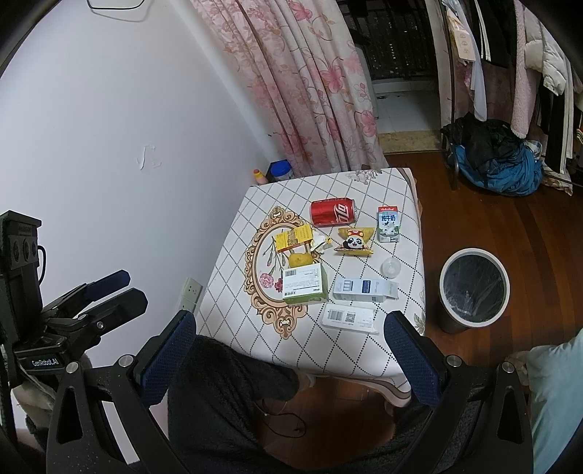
> Pixel (320, 157) is how far from the camera, in centimetres? Answer in a sentence.
The camera is separated from pixel (320, 157) by 117.3 cm.
> what depth is pixel (246, 94) at
(in centimetres) Answer in a sentence.
By my estimate, pixel (246, 94) is 112.1 cm from the camera.
> Which one is closer up, pixel (199, 105) or pixel (247, 230)? Answer in a sentence.
Looking at pixel (199, 105) and pixel (247, 230), what sits nearer the lens is pixel (247, 230).
> Find the distance between pixel (369, 210) and the camera. (in centimetres) Answer in a sentence.
Pixel (369, 210) is at a depth of 55.3 cm.
